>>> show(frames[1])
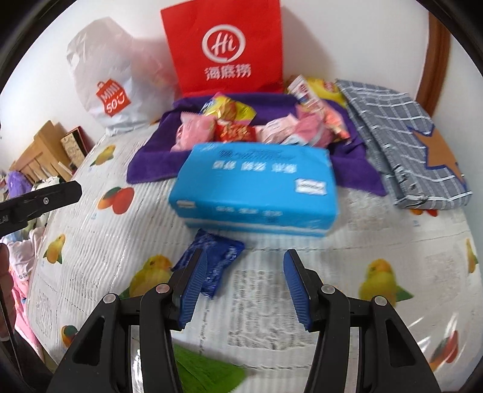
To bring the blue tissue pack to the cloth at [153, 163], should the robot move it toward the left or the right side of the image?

left

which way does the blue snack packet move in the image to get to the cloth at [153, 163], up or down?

up

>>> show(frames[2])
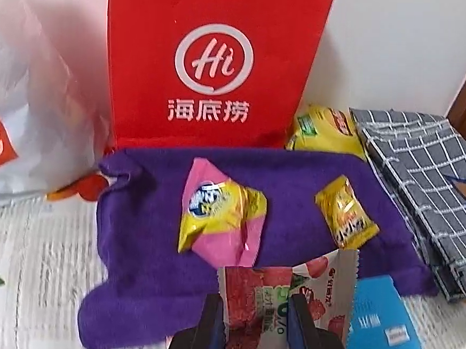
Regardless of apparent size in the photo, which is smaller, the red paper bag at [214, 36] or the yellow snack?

the yellow snack

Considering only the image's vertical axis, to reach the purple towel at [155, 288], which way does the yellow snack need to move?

down

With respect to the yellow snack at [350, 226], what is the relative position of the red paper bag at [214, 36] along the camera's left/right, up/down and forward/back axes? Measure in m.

left: 0.152 m, then up: 0.195 m, then back: 0.071 m

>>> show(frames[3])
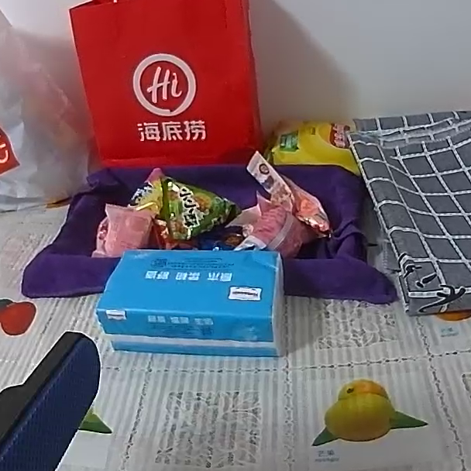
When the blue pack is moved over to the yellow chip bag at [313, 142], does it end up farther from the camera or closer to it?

farther

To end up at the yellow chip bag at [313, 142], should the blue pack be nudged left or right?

right

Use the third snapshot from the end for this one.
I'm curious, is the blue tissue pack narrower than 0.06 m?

no

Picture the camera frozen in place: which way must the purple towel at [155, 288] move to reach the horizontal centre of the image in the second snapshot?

right

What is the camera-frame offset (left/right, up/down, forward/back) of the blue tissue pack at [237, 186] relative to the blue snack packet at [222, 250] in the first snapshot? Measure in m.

right: 0.014 m, then up: 0.058 m, then back: 0.008 m

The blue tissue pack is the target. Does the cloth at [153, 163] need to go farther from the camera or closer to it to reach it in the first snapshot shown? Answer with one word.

closer

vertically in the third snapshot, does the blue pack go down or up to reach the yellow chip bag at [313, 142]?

up

